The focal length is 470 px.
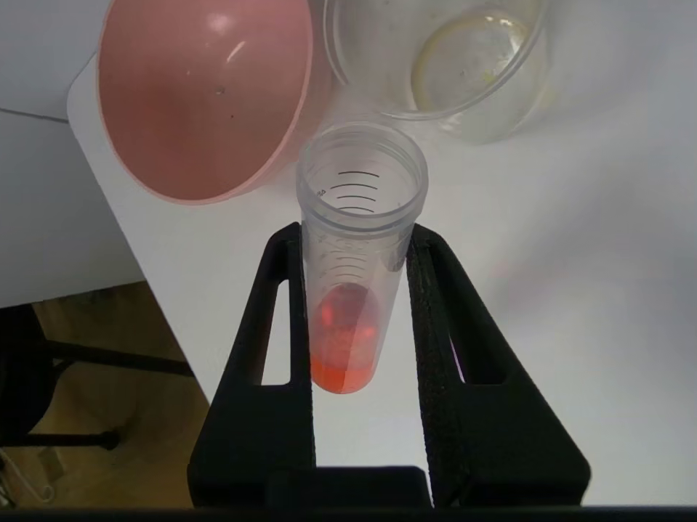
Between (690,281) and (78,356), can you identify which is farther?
(78,356)

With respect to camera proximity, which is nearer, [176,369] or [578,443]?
[578,443]

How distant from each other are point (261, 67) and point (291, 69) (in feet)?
0.07

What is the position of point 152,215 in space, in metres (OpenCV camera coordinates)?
(-0.163, -0.037, 0.379)

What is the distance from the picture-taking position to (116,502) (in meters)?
1.55

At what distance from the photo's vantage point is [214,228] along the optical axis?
0.35 meters

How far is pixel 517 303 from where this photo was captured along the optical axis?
0.891 feet

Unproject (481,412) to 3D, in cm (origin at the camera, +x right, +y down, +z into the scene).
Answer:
(2.1, 2.4, 7.5)

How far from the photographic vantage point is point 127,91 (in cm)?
29.1

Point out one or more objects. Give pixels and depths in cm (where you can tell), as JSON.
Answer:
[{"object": "pink bowl", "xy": [198, 100], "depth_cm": 31.9}, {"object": "beaker", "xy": [437, 56]}]

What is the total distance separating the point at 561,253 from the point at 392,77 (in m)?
0.14

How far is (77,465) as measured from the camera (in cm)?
162.6

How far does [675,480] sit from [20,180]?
57.2 centimetres

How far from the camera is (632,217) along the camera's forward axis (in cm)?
24.5

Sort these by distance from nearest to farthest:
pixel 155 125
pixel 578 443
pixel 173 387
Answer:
pixel 578 443, pixel 155 125, pixel 173 387

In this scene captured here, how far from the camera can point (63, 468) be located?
1.66 meters

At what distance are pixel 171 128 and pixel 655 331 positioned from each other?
30.9 centimetres

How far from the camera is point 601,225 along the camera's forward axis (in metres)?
0.25
